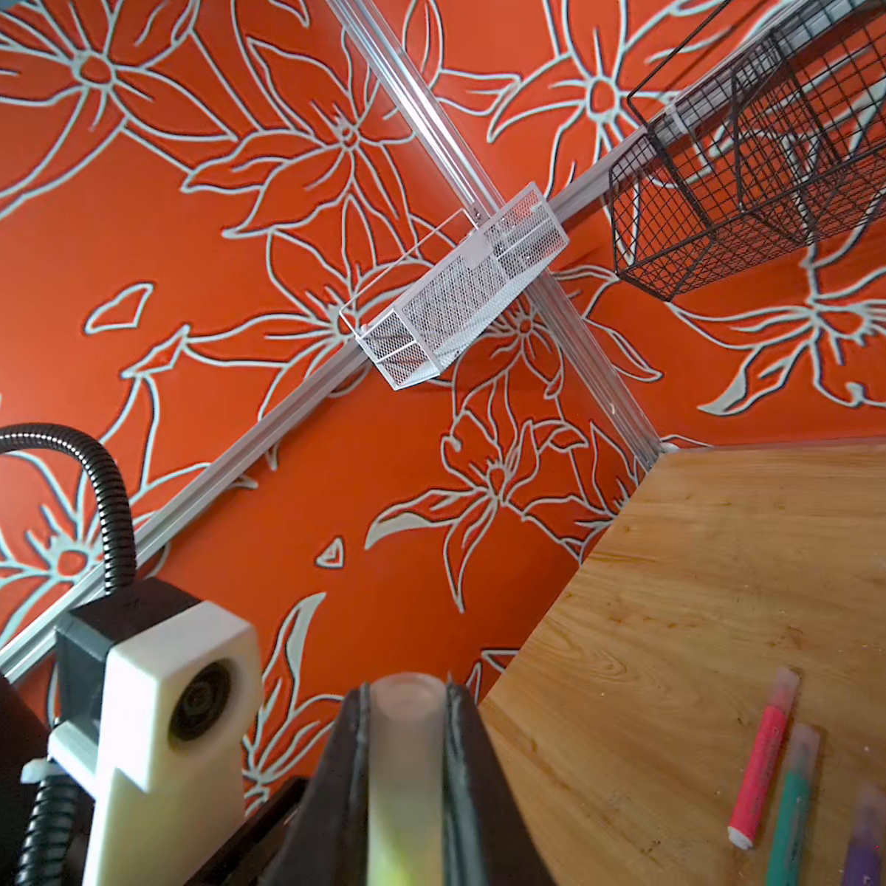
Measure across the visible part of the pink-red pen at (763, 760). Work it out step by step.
True size ≈ 13.4 cm
Edge pixels: (737, 846), (791, 670)
Apparent size = √((791 − 737)² + (846 − 670)²) = 184 px
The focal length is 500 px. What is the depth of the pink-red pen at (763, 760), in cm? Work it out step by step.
Distance from the camera = focal length × true size / apparent size = 500 × 13.4 / 184 = 36.4 cm
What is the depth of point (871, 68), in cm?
38.1
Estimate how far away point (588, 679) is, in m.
0.55
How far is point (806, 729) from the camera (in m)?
0.37
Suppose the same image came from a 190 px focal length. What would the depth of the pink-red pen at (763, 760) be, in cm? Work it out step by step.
Distance from the camera = focal length × true size / apparent size = 190 × 13.4 / 184 = 13.8 cm
